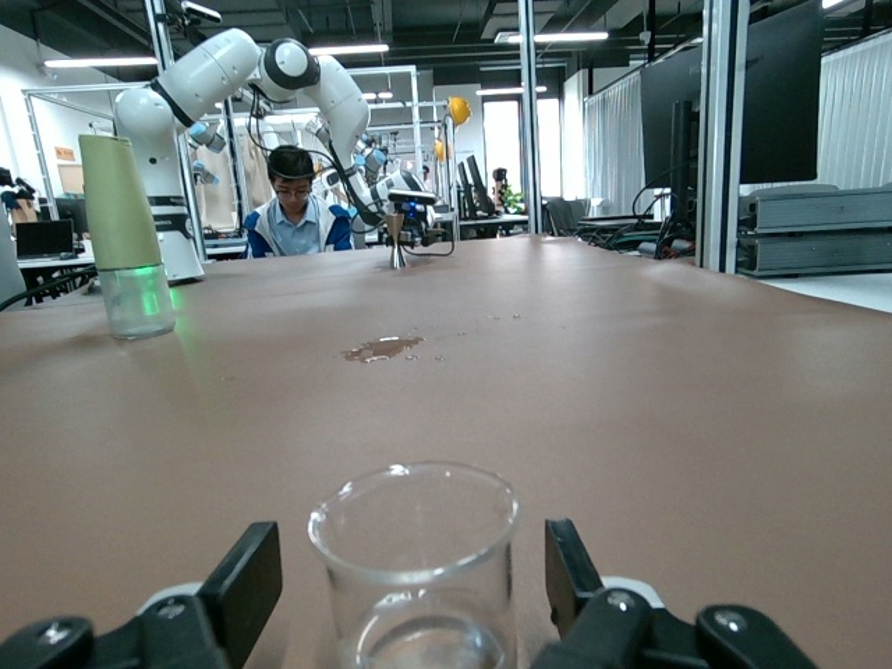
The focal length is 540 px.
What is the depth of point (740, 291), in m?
0.64
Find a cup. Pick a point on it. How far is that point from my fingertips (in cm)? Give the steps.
Where the fingertips would meet: at (413, 533), depth ≈ 16.4 cm
Cup: at (410, 540), depth ≈ 15.1 cm
Ahead = object depth − fingertip depth = 15.1 − 16.4 = -1.3 cm
Right of the fingertips ≈ 0.0 cm
Down from the fingertips ≈ -0.3 cm
Total distance = √(ahead² + right² + down²) = √((-1.3)² + 0.0² + (-0.3)²) = 1.3 cm
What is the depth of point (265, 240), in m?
2.28
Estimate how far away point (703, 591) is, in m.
0.18
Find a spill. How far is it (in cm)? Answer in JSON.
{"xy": [382, 349], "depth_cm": 52.1}
